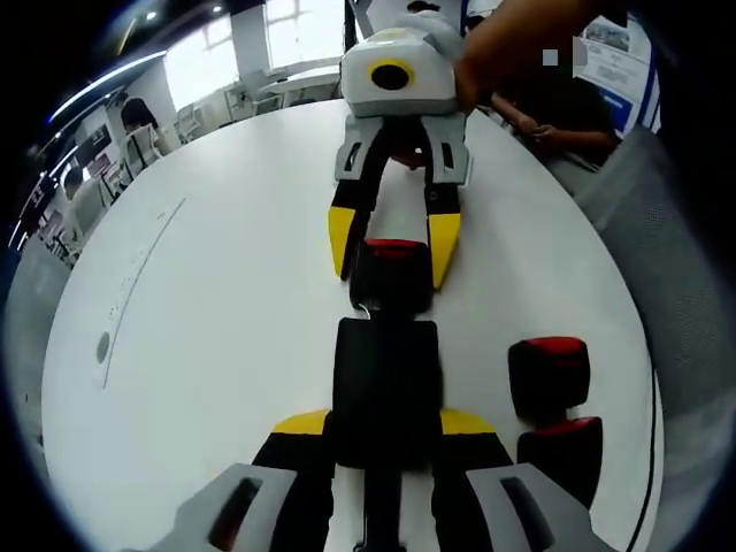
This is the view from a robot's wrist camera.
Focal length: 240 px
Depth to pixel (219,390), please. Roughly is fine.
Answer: approx. 13 centimetres
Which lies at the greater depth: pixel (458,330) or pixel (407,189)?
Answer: pixel (407,189)
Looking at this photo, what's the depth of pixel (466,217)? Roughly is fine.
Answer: approx. 21 centimetres
